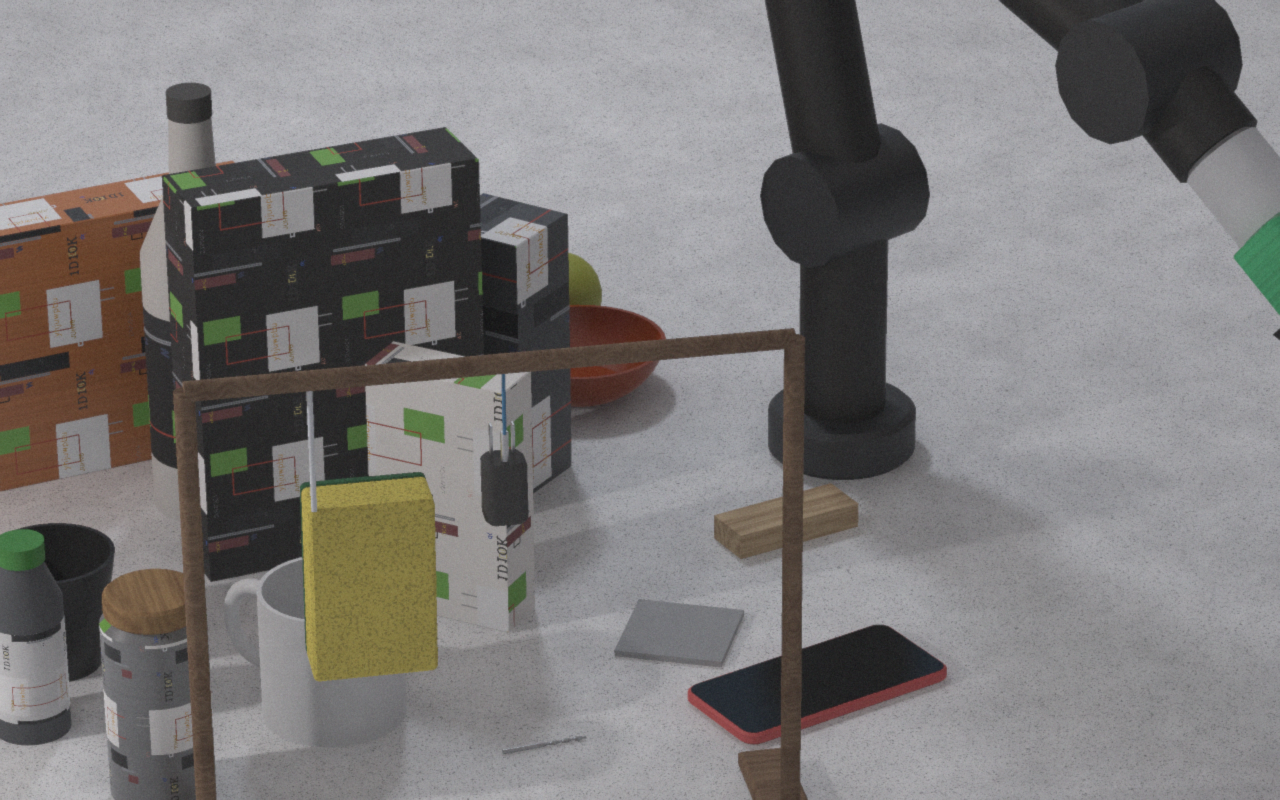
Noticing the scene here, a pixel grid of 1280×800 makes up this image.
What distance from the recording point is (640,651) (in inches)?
117.41

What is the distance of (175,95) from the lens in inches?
120.03

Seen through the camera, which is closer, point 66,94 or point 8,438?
point 8,438

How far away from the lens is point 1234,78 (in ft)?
9.431

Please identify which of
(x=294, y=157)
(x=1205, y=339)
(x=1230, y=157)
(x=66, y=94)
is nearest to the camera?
(x=1230, y=157)

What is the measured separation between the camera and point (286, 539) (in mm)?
3088

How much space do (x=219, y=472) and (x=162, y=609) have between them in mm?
305

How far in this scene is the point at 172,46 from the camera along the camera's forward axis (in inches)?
155.06

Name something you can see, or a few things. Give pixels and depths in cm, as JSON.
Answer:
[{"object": "plug", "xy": [504, 482], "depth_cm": 264.5}]

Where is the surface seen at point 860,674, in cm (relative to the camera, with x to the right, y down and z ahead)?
(14.0, 17.4, 294.6)

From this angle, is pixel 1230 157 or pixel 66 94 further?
pixel 66 94

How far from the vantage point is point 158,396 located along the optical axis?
3125 mm

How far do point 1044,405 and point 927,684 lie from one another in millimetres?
418

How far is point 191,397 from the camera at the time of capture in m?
2.586

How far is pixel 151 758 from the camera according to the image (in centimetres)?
278.7

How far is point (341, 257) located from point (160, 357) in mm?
168

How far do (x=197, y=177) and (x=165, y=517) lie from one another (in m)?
0.277

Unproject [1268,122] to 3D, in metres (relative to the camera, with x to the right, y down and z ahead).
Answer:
(0.510, -0.225, 3.774)
